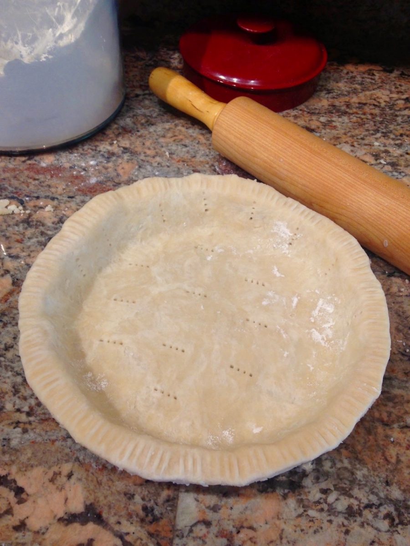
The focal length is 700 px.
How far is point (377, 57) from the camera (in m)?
0.826
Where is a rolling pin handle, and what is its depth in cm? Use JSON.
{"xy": [185, 96], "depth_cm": 69.9}
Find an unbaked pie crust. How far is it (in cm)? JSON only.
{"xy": [205, 330], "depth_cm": 57.0}
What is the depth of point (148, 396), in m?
0.533
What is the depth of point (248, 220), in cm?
62.4
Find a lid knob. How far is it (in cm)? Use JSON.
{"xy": [256, 24], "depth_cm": 70.7}
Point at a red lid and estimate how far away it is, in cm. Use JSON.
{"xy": [252, 52], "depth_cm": 70.7}
